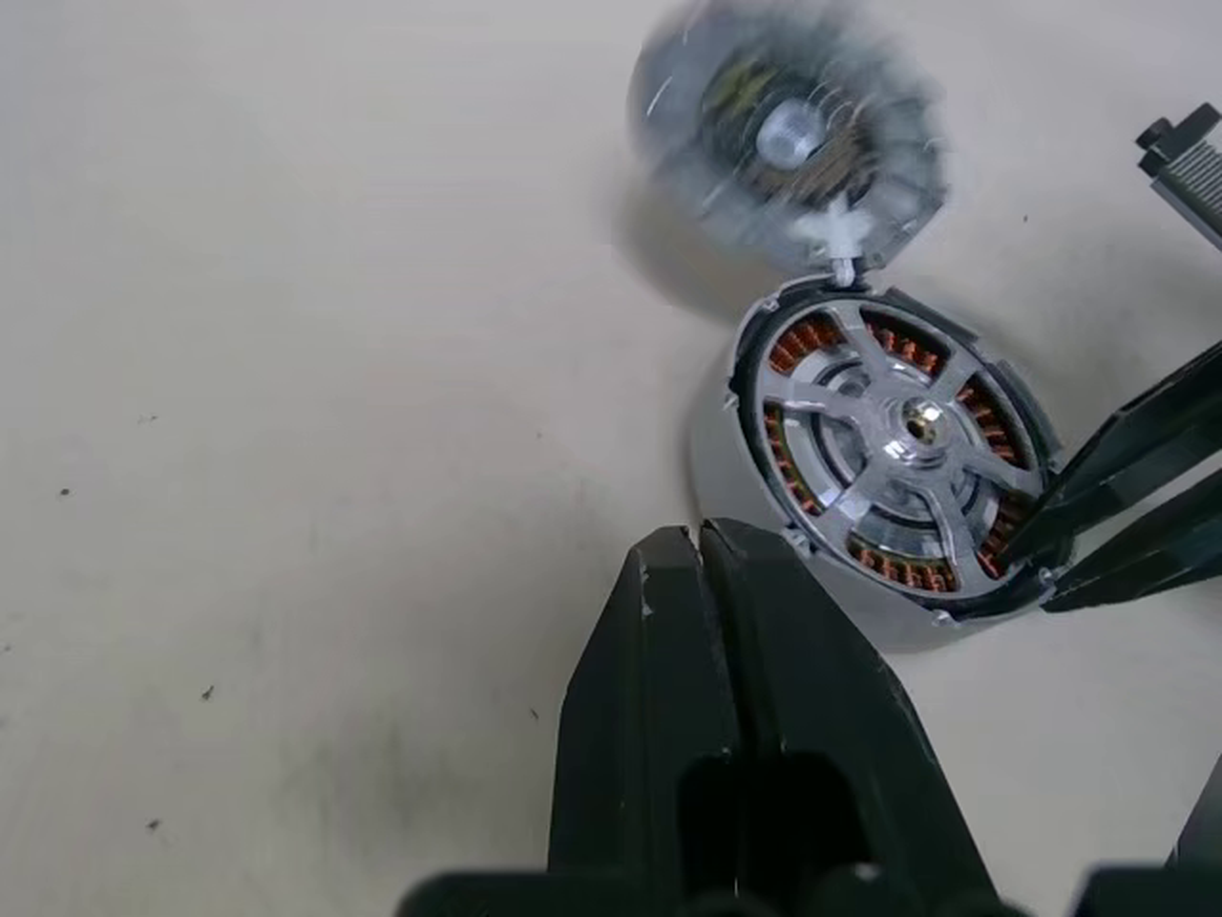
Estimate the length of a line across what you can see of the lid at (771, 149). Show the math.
Real span ~ 5.9 cm
Edge pixels: (699, 222), (876, 45)
Span in pixels = sqrt((876 - 699)**2 + (222 - 45)**2) = 250 px
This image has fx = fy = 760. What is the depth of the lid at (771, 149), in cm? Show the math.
Distance from the camera = focal length * real span / span in pixels = 760 * 5.9 / 250 = 17.9 cm
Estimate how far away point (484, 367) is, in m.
0.191
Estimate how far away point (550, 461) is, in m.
0.179
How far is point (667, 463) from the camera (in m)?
0.184
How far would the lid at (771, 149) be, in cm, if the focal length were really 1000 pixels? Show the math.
Distance from the camera = focal length * real span / span in pixels = 1000 * 5.9 / 250 = 23.6 cm
